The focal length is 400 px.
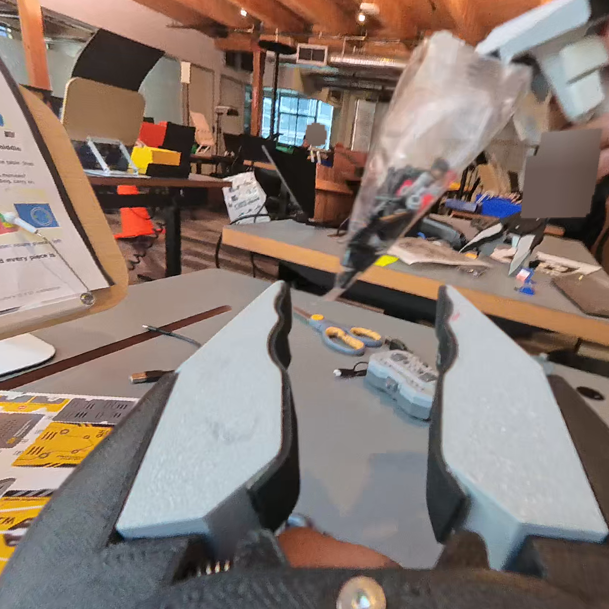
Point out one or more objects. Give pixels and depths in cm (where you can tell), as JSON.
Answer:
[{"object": "table", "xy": [353, 456], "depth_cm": 33.5}, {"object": "clear plastic bag", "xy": [426, 136]}, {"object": "grey electronic block", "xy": [399, 376], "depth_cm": 40.9}]

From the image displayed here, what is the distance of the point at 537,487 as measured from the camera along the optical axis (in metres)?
0.06

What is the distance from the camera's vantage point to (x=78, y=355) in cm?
47.1

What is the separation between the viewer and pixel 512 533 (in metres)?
0.06

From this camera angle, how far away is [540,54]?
0.632 feet

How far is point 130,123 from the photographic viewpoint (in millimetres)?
1953

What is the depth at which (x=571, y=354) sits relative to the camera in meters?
0.60

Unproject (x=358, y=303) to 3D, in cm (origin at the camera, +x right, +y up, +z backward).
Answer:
(11.9, -0.3, -81.2)

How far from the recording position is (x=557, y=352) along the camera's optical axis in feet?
1.99

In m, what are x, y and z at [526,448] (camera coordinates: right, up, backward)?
(0.041, -0.027, -0.067)

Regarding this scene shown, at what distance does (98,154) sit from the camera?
5.997ft
